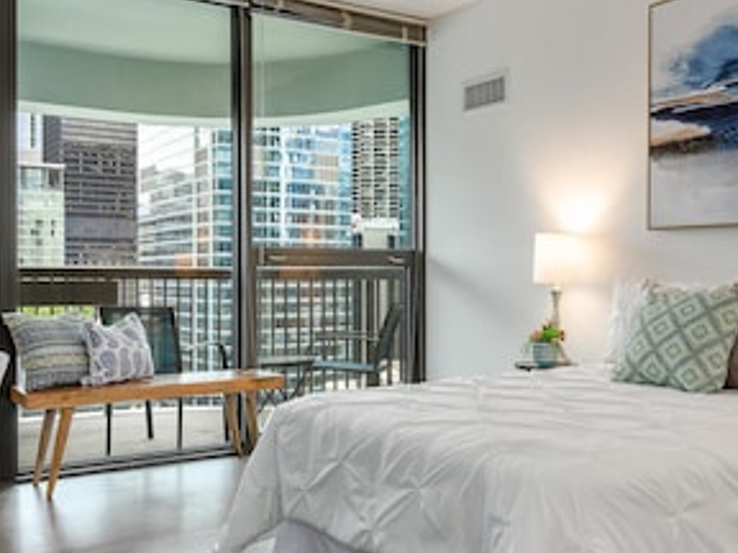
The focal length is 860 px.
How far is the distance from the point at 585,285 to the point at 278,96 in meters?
2.11

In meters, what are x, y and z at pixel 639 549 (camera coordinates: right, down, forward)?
(0.64, 0.65, 2.04)

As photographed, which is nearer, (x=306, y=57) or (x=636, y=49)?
(x=636, y=49)

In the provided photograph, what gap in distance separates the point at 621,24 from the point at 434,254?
1.89 metres

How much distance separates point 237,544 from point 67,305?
208 cm

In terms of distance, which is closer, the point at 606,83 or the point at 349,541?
the point at 349,541

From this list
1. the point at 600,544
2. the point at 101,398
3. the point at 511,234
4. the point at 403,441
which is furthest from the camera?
the point at 511,234

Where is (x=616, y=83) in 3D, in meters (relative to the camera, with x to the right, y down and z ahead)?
(1.23, -0.96, 4.31)

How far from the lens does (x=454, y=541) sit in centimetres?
220

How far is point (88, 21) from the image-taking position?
4.56 meters

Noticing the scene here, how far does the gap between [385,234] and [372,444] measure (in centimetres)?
312

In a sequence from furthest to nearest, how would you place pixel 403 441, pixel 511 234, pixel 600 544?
pixel 511 234
pixel 403 441
pixel 600 544

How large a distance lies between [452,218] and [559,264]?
3.84 ft

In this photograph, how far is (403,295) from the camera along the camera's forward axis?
562 cm

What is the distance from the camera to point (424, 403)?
2919 millimetres

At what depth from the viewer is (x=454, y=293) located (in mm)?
5408

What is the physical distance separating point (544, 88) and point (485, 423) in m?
2.69

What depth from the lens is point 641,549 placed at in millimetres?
2043

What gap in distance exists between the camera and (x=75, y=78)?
4553 mm

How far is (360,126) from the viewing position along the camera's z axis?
5508 millimetres

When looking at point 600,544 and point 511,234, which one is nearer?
point 600,544

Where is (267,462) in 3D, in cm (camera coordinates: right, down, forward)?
(-35, 64, 294)

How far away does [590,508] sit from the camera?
201 centimetres
